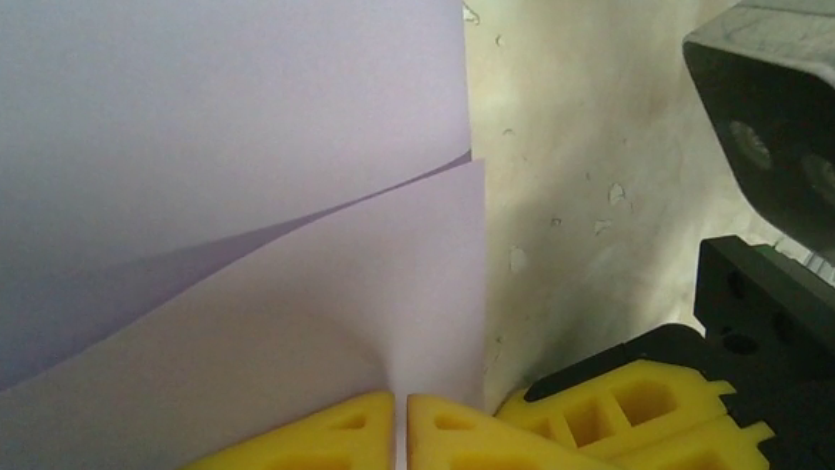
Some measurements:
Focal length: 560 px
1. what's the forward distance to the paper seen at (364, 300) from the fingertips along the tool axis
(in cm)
0.5 cm
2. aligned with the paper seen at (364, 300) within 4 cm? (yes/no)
Yes
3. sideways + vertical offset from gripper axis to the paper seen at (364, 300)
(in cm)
0.6 cm left; 2.1 cm up
